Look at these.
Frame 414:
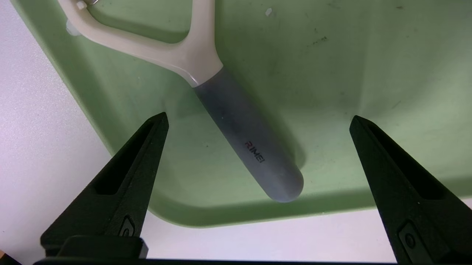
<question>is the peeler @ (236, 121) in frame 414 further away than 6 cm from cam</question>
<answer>Yes</answer>
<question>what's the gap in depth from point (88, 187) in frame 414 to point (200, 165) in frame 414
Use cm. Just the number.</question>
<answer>6.9</answer>
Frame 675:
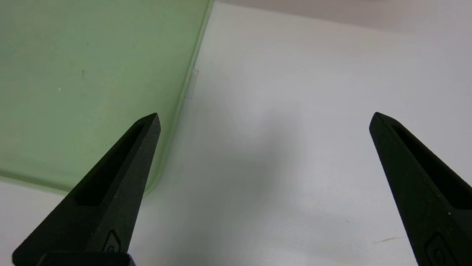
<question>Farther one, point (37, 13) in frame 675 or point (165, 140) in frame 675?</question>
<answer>point (37, 13) in frame 675</answer>
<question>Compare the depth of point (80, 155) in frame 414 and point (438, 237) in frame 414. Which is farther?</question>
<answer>point (80, 155) in frame 414</answer>
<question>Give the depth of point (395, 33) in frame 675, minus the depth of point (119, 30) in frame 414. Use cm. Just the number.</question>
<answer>17.9</answer>
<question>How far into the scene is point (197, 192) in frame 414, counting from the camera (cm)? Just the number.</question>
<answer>15.7</answer>
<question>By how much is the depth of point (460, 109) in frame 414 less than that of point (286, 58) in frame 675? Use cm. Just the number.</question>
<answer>15.2</answer>
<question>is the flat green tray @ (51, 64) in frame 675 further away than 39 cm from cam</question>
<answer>No</answer>
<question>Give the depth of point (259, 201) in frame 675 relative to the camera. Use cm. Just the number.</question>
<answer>23.5</answer>
